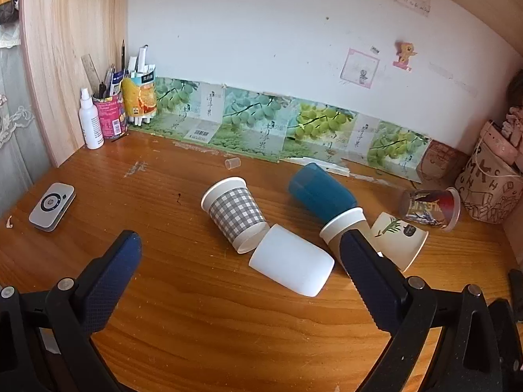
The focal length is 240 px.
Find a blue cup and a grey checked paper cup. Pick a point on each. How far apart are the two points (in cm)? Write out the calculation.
Blue cup: pixel (312, 186), depth ~ 35.9 cm
Grey checked paper cup: pixel (229, 204), depth ~ 29.9 cm
Offset across the image ~ 12.6 cm
Depth offset = 35.9 - 29.9 = 6.0 cm
Total distance = sqrt(offset across the image**2 + depth offset**2) = sqrt(12.6**2 + 6.0**2) = 14.0 cm
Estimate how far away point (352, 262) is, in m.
0.09
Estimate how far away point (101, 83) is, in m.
0.41
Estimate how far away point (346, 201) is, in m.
0.33
